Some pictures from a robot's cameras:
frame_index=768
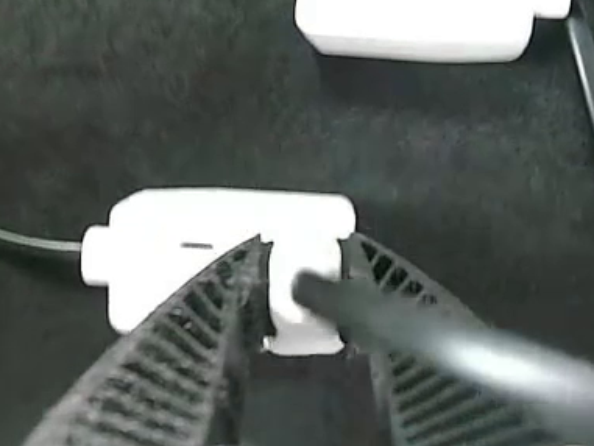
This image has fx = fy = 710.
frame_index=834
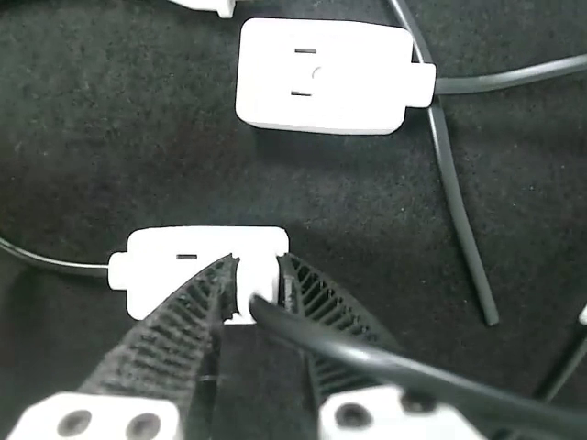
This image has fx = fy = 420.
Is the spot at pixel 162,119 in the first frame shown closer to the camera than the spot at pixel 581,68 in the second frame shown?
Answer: No
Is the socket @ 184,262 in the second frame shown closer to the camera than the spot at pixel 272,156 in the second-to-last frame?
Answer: Yes
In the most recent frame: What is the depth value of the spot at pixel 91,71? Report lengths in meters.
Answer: 0.143
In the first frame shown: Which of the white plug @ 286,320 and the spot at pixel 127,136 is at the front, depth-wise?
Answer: white plug @ 286,320
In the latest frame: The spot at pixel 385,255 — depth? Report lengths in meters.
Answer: 0.142
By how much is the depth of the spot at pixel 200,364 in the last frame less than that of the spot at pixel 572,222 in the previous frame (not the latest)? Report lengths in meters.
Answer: 0.066
